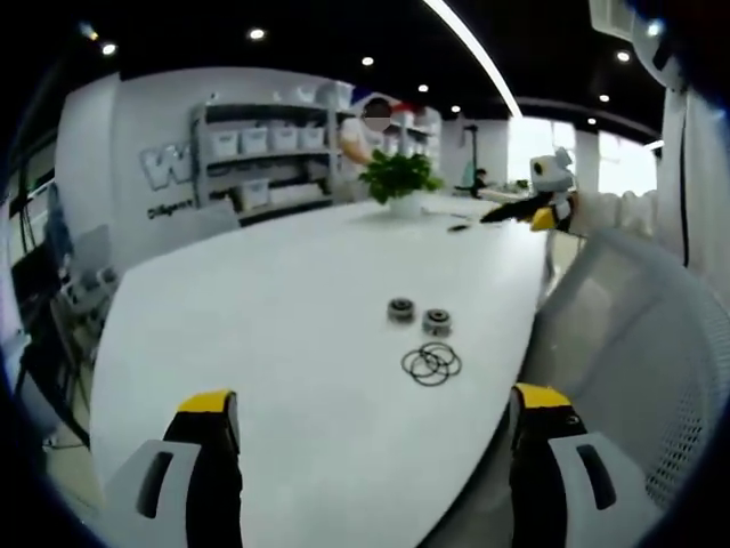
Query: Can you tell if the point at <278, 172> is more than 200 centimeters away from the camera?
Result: Yes
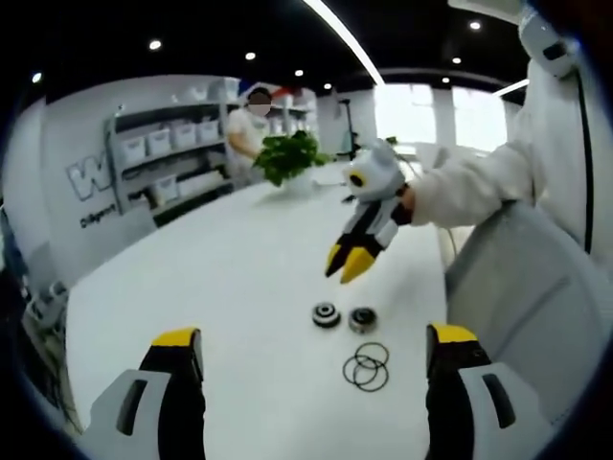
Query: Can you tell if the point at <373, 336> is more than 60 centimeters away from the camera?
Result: No
